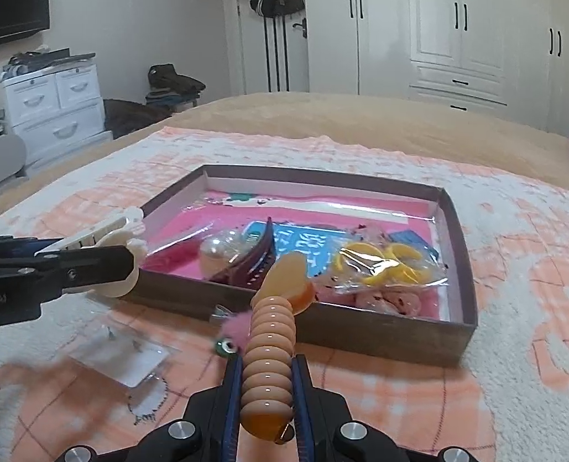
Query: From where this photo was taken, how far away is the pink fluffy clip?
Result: Approx. 18.6 cm
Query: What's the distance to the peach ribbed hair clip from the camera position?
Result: Approx. 10.6 cm
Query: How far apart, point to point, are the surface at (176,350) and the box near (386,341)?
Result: Approx. 13.5 cm
